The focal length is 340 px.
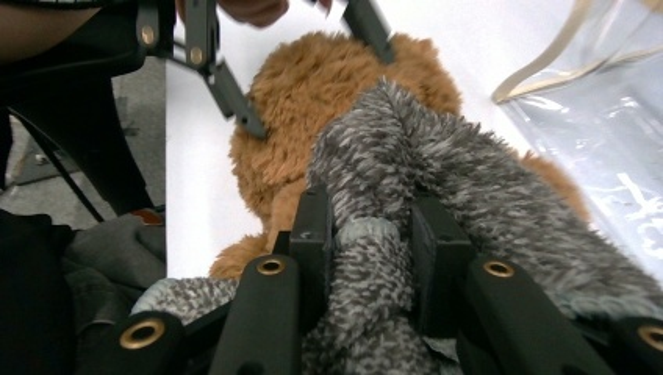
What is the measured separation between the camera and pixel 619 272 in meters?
0.08

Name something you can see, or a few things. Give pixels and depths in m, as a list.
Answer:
- bear (329,78): 0.169 m
- grey garment (438,157): 0.108 m

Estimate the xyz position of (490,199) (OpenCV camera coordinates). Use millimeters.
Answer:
(44, 3, 94)

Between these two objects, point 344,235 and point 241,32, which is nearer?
point 344,235

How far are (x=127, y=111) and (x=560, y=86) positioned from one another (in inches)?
58.45

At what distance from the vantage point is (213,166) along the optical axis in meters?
0.28

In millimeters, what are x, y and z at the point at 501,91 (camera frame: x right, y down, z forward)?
(145, -82, 289)

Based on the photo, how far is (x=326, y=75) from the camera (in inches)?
6.67

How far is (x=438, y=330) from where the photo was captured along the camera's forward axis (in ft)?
0.25

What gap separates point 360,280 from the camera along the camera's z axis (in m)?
0.08

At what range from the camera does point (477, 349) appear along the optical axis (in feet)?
0.21

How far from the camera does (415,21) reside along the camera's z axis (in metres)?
0.37

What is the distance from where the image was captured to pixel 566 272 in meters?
0.08

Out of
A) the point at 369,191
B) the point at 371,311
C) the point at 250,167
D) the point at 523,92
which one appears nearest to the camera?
the point at 371,311

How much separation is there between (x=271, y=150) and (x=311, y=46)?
6.2 cm

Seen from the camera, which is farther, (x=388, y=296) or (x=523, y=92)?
(x=523, y=92)

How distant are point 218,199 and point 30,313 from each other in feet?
0.47

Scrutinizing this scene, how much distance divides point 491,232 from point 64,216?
1.36 meters
